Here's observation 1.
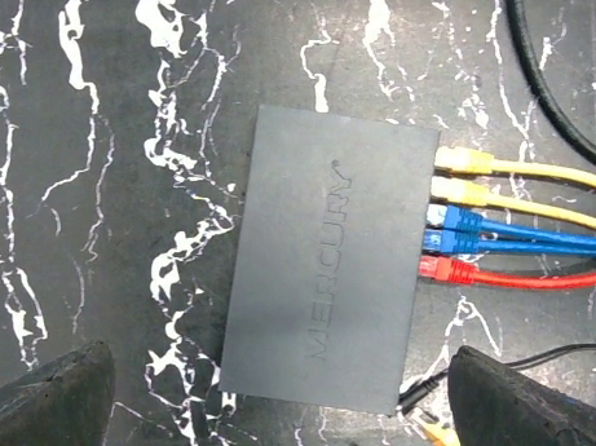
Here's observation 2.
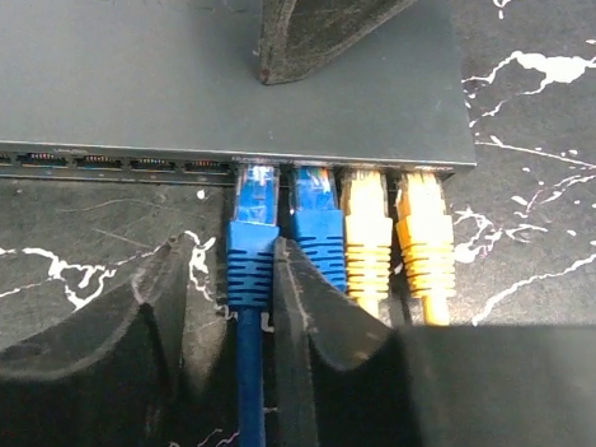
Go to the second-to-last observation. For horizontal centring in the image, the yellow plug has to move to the left.
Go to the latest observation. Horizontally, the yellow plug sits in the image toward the right.
